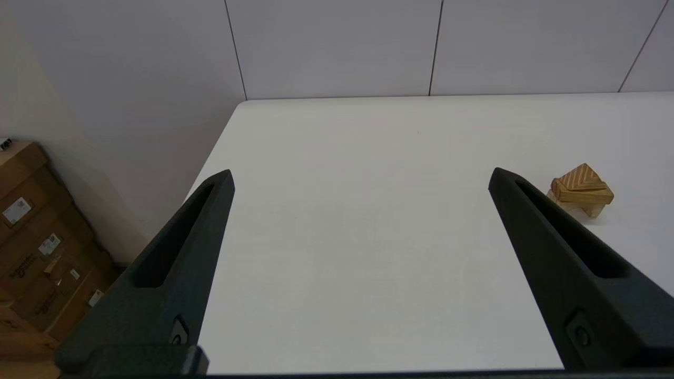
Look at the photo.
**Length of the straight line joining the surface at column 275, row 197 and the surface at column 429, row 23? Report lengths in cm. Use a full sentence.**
The vector from the surface at column 275, row 197 to the surface at column 429, row 23 has a length of 44.8 cm.

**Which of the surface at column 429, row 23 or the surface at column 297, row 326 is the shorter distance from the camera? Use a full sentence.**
Between the surface at column 429, row 23 and the surface at column 297, row 326, the lens is nearest to the surface at column 297, row 326.

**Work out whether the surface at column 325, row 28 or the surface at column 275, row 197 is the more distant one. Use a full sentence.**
Out of the surface at column 325, row 28 and the surface at column 275, row 197, the one further from the camera is the surface at column 325, row 28.

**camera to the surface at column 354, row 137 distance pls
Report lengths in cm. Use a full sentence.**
The range from the camera to the surface at column 354, row 137 is 61.3 cm.

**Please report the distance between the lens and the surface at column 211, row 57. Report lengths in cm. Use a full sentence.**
Measured from the camera, the surface at column 211, row 57 is 68.9 cm away.

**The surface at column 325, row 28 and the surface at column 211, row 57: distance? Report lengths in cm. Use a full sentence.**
The surface at column 211, row 57 lies at a distance from the surface at column 325, row 28 of about 24.1 cm.

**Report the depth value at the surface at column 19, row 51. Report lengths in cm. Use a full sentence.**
From the look of it, the surface at column 19, row 51 is 70.4 cm from the camera.

